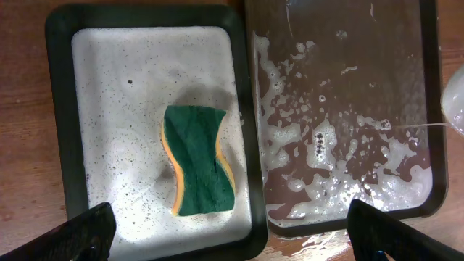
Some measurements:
how much the gripper must go left-right, up-down and front-back for touching the foamy small tray @ [142, 58] (mm)? Answer: 104 mm to the left, 29 mm up, 205 mm forward
In this image, is the sponge @ [205, 196] less than 100 mm from the tips of the fingers? Answer: no
